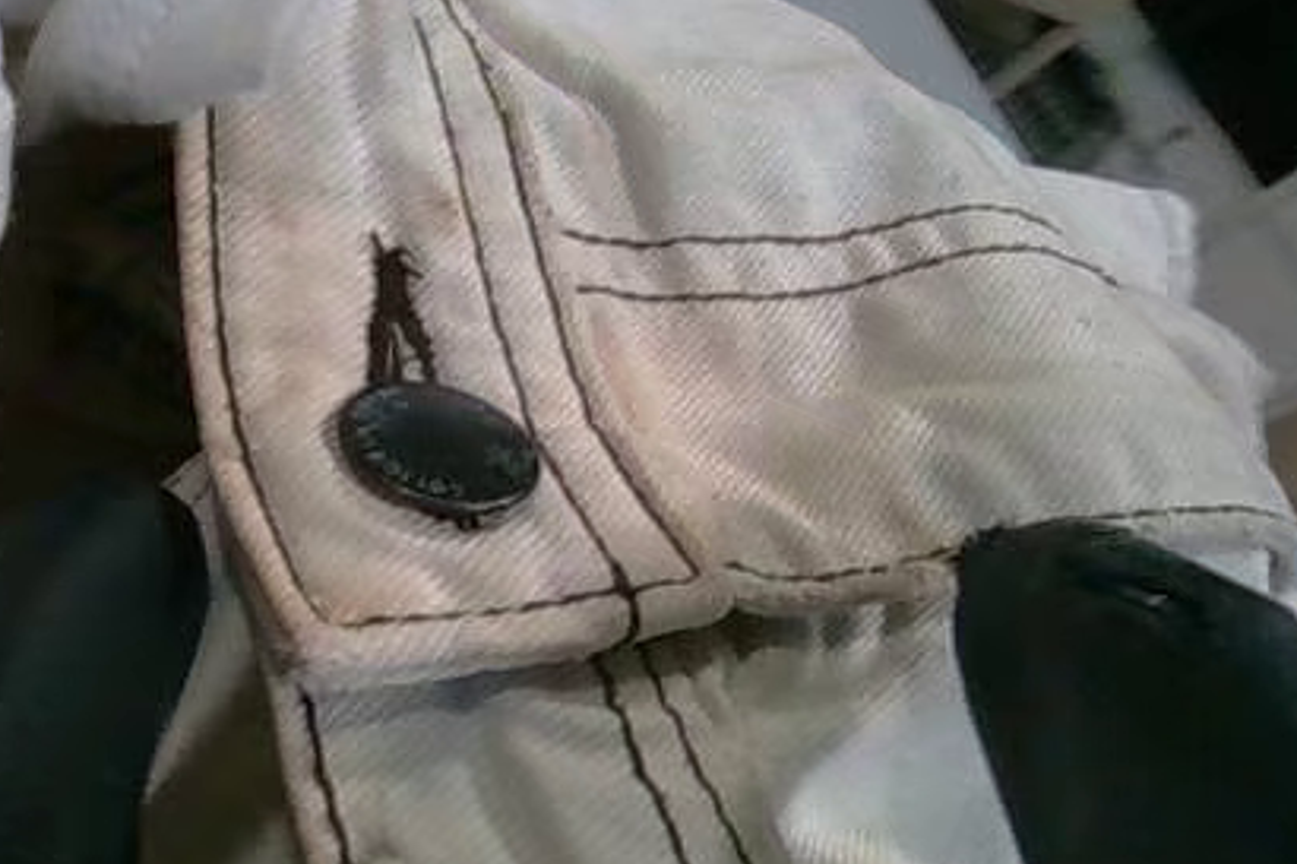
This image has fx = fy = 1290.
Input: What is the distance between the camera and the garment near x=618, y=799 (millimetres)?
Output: 101 mm.
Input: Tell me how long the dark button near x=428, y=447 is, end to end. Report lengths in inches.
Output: 0.6 in.
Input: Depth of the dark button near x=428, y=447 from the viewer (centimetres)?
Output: 10.1 cm.
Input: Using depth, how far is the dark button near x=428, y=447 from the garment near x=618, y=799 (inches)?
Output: 1.2 in.
